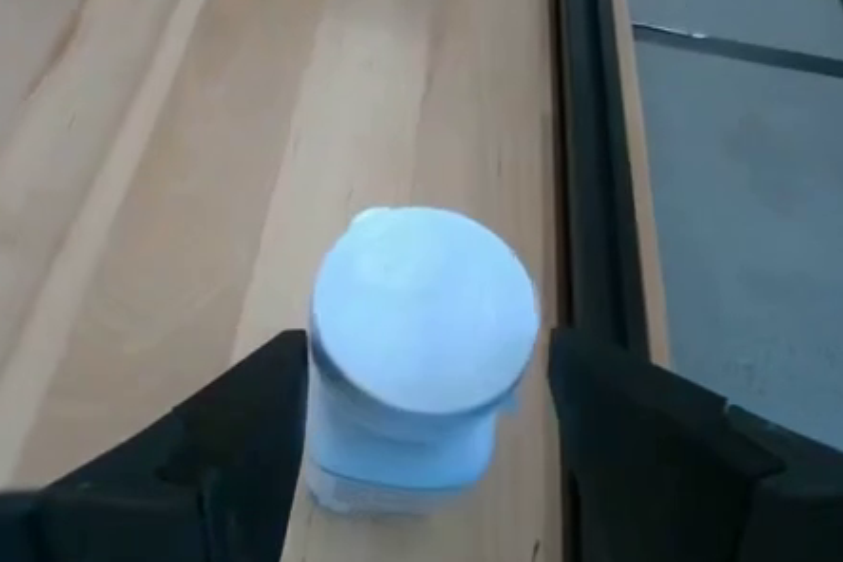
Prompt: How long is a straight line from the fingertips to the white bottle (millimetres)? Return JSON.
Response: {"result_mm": 12}

